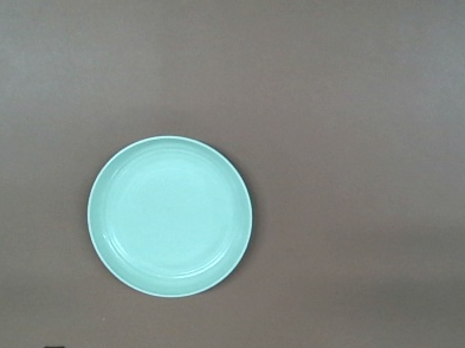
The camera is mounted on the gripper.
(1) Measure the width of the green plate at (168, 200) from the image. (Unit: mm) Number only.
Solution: 197
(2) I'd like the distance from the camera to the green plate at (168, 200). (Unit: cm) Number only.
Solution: 57.0
